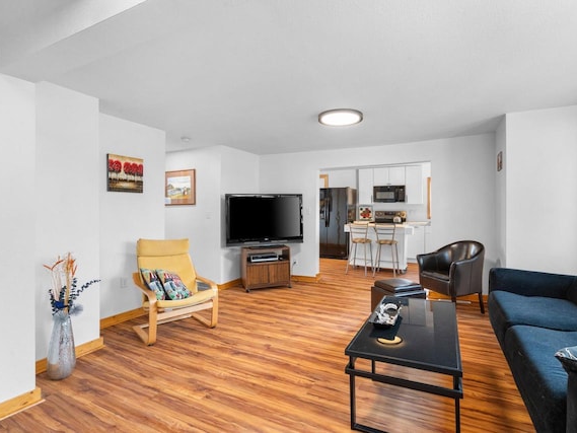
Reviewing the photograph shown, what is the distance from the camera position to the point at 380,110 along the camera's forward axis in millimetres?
3133

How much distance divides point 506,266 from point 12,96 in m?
4.50

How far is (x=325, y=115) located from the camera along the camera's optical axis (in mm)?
3207

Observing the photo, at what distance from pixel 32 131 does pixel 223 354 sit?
2194 mm

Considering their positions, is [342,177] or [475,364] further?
[342,177]

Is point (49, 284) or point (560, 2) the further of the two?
point (49, 284)

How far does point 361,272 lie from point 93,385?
497cm

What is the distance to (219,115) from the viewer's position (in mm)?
3383

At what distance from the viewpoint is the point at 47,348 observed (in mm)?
2581

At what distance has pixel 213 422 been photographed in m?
1.82

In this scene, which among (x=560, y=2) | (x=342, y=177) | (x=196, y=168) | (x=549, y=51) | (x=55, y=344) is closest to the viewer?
(x=560, y=2)

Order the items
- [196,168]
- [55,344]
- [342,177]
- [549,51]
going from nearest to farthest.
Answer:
[549,51], [55,344], [196,168], [342,177]

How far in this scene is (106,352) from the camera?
110 inches

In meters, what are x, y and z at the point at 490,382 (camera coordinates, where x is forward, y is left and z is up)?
(2.11, -1.46, -1.20)

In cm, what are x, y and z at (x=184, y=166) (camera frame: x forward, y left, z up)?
(530, 179, 86)

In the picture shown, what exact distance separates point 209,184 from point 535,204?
438 centimetres

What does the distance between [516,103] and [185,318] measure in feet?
14.0

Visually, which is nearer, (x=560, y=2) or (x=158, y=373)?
(x=560, y=2)

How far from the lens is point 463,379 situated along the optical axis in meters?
2.18

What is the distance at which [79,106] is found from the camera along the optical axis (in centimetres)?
280

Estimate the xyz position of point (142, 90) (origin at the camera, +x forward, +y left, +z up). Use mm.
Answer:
(2705, 1269, 1099)

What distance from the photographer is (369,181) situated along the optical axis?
759 centimetres

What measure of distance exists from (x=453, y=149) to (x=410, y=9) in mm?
3249
